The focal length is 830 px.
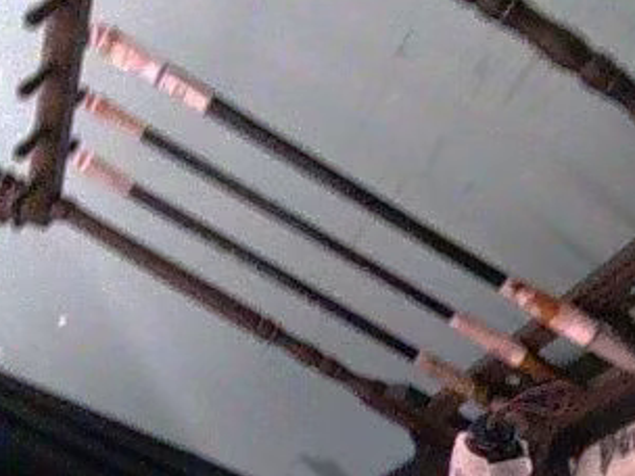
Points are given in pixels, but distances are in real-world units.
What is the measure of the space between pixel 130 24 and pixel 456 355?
0.323 metres

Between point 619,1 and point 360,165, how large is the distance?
7.83 inches

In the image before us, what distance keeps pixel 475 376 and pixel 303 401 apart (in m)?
0.427

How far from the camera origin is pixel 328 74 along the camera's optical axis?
1.520 ft

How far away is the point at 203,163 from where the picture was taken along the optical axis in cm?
35.7

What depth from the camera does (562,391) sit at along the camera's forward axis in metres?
0.380

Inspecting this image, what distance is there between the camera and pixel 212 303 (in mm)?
442

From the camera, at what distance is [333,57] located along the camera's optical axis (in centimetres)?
45.3

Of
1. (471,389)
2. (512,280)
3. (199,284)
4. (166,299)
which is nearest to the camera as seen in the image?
(512,280)

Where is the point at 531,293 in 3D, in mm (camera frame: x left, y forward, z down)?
(-87, 324, 22)

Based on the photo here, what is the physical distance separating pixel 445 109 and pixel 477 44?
0.160ft

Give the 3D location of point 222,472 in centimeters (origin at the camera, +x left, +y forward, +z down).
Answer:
(11.3, 102.2, 28.8)

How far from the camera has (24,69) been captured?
58.1cm

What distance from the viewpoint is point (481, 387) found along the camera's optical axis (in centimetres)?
39.0

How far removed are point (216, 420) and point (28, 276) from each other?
248 millimetres

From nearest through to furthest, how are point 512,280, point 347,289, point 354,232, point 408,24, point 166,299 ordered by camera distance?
1. point 512,280
2. point 408,24
3. point 354,232
4. point 347,289
5. point 166,299

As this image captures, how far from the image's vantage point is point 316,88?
1.561 ft

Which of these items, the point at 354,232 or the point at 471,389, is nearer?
the point at 471,389

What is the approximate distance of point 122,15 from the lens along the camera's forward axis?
49.4 cm

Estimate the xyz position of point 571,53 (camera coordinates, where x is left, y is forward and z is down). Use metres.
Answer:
(-0.079, 0.250, -0.058)

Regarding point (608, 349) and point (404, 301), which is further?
point (404, 301)

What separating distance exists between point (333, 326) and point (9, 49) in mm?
301

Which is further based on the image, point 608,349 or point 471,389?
point 471,389
